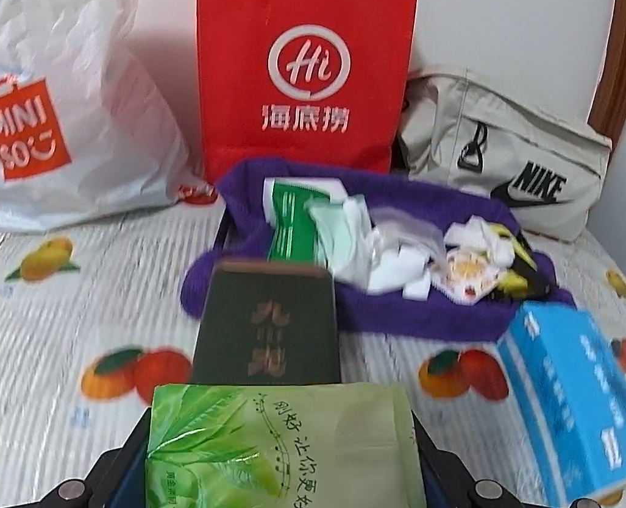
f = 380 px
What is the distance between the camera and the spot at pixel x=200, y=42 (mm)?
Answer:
Around 327mm.
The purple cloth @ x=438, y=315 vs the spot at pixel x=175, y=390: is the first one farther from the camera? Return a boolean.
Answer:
True
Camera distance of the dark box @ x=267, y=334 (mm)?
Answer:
Around 195mm.
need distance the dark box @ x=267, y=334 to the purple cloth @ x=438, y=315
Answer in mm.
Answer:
Around 146mm.
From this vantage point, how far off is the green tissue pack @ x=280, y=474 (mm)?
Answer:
Around 78mm.
